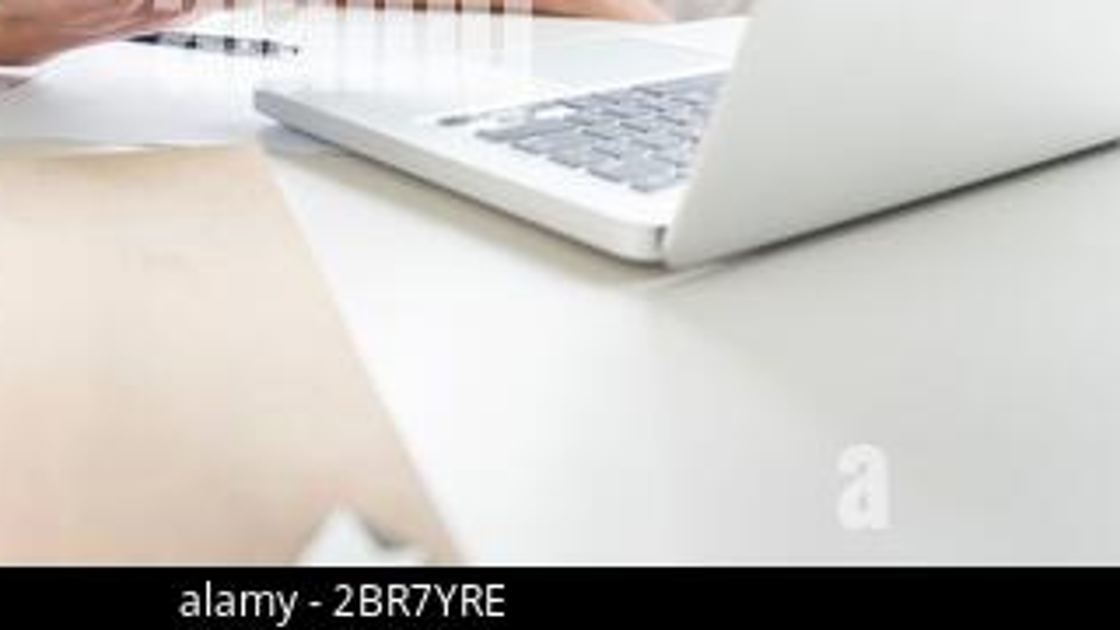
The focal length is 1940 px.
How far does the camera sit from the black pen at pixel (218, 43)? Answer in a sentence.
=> The black pen at pixel (218, 43) appears at a camera distance of 105.7 centimetres.
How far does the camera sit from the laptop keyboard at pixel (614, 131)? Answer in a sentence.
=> The laptop keyboard at pixel (614, 131) appears at a camera distance of 81.2 centimetres.
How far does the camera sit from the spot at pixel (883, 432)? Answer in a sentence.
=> The spot at pixel (883, 432) appears at a camera distance of 64.4 centimetres.
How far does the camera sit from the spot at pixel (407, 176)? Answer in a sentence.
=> The spot at pixel (407, 176) appears at a camera distance of 82.9 centimetres.
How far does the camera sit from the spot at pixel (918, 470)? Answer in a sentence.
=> The spot at pixel (918, 470) appears at a camera distance of 62.7 centimetres.
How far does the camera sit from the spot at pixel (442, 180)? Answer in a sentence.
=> The spot at pixel (442, 180) appears at a camera distance of 80.5 centimetres.
